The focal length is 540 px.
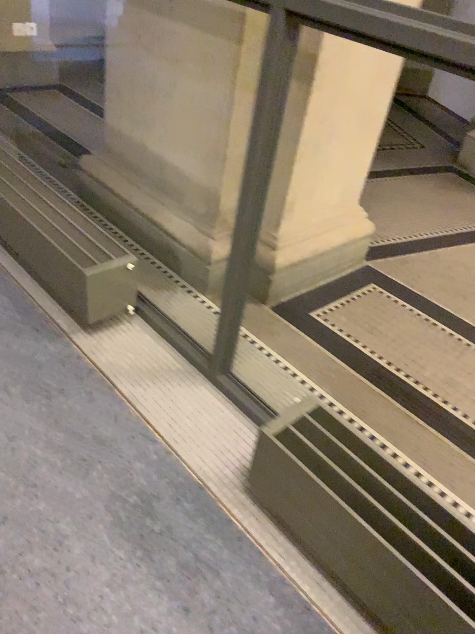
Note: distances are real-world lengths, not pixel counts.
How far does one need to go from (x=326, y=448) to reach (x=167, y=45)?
163 centimetres

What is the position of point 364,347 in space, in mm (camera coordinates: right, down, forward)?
(501, 118, 2115)

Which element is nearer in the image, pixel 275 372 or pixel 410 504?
pixel 410 504

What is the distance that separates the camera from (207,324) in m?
2.08

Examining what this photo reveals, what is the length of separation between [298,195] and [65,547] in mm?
1454

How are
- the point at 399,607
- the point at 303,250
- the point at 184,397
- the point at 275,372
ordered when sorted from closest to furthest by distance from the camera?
the point at 399,607 → the point at 184,397 → the point at 275,372 → the point at 303,250

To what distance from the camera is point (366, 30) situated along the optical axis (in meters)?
1.03

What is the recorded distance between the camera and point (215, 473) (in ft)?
4.98

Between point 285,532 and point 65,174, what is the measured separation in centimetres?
232

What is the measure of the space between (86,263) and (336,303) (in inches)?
42.7

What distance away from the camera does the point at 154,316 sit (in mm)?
1938

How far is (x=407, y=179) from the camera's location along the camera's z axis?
12.0 feet

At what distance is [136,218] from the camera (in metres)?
2.47

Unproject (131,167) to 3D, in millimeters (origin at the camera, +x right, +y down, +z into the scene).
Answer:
(-485, -685, 2445)

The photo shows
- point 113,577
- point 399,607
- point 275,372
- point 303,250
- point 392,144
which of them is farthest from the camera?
point 392,144

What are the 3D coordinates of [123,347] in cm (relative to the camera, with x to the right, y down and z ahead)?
(-40, 11, 189)

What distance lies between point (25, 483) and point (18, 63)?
3593 millimetres

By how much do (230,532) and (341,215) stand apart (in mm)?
1489

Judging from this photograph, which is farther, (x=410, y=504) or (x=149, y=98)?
(x=149, y=98)

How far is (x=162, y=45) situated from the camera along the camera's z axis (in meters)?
2.06

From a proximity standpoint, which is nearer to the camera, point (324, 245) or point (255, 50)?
point (255, 50)

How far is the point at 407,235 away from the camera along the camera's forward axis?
2.88m

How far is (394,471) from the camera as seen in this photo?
129 centimetres
